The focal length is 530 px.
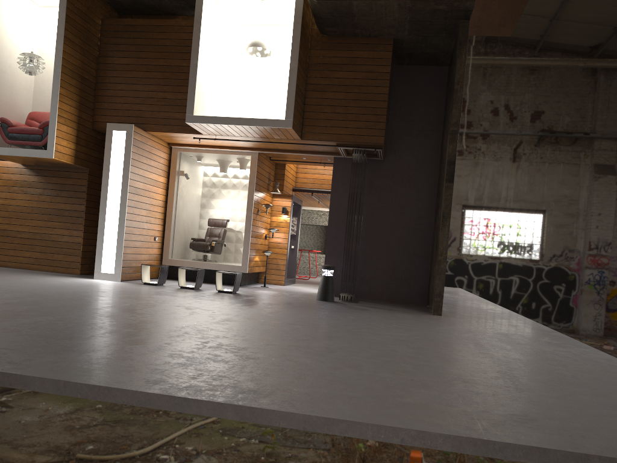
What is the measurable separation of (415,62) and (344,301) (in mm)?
5257

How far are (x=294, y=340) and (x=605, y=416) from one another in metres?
2.85

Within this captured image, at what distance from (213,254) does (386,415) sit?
11.0 metres

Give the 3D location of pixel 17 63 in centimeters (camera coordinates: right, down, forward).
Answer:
(-591, -395, 1084)

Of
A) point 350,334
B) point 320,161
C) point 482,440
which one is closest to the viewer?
point 482,440

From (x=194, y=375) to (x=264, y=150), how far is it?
28.1ft

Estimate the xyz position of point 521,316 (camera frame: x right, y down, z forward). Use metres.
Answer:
(4.24, 1.17, 10.63)

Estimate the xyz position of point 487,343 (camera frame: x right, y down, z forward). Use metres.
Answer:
(2.15, 1.03, 6.40)

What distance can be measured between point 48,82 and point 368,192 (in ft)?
23.5

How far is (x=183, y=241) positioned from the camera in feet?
42.3

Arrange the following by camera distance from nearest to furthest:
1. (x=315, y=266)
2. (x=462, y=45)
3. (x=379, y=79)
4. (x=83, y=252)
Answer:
1. (x=462, y=45)
2. (x=379, y=79)
3. (x=83, y=252)
4. (x=315, y=266)

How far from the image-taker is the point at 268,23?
1128 centimetres

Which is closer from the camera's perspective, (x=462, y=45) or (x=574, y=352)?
(x=574, y=352)

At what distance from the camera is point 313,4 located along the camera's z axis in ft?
29.9

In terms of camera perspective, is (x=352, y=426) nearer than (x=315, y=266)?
Yes

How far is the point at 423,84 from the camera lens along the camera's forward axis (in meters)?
11.4

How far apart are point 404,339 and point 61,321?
3.68 m

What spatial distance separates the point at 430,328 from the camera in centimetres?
737

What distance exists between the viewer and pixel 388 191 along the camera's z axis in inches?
452

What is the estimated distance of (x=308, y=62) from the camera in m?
10.4

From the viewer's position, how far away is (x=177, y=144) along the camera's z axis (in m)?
11.9

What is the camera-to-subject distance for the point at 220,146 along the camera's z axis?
464 inches

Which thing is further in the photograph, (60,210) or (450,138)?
(60,210)
